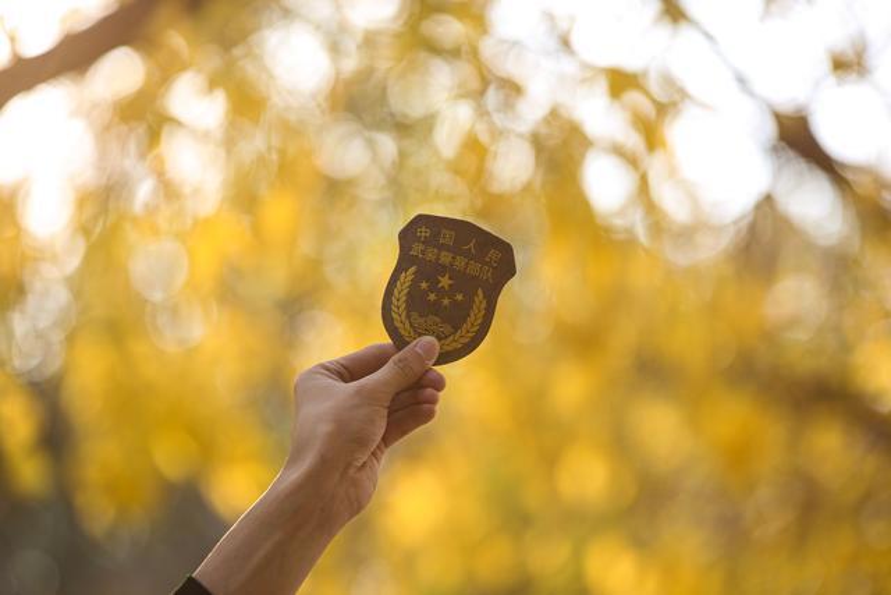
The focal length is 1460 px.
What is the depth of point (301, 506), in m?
0.818
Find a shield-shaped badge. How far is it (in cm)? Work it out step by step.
Position in the image: (446, 284)
Opposite edges: (435, 362), (469, 222)
Apparent size = √((469 − 435)² + (362 − 222)²) = 144 px
Physical size ≈ 9.3 cm
Distance = focal length × physical size / apparent size = 1460 × 9.3 / 144 = 94.3 cm
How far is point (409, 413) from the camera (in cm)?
91.3
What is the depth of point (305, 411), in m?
0.855
